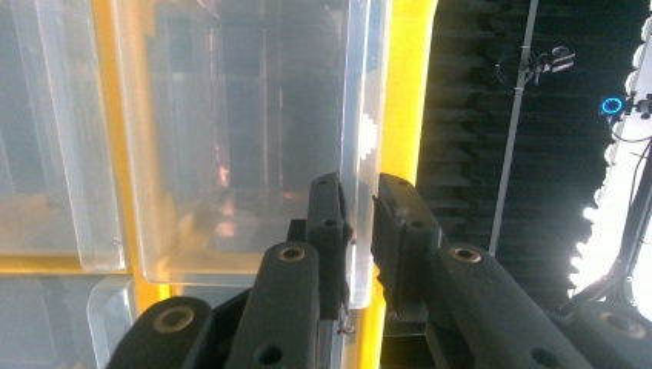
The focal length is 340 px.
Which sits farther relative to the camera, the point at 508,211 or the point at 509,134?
the point at 508,211

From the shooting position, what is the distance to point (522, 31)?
1779mm

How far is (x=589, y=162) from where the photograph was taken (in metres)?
2.047

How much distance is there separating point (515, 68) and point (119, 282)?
2143 mm

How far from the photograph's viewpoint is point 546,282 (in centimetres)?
224.1

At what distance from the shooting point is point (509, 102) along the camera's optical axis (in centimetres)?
187.4

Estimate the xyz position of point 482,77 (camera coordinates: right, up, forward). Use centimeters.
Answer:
(86.1, 58.5, 182.9)

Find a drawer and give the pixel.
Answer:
[231, 139]

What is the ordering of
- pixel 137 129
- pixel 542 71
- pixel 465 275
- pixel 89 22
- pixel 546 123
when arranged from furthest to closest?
pixel 546 123
pixel 542 71
pixel 137 129
pixel 89 22
pixel 465 275

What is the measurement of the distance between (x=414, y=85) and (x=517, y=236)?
7.726 feet

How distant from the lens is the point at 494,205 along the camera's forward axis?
2.034 metres

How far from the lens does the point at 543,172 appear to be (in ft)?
6.666

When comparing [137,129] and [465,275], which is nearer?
[465,275]

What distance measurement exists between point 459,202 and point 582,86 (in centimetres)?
95.9

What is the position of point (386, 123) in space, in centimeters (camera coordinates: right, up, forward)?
(1.9, 1.9, 10.5)

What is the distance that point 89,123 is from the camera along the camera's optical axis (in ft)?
0.370

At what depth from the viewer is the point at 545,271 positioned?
7.207ft

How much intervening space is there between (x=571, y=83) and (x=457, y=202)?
0.928 metres
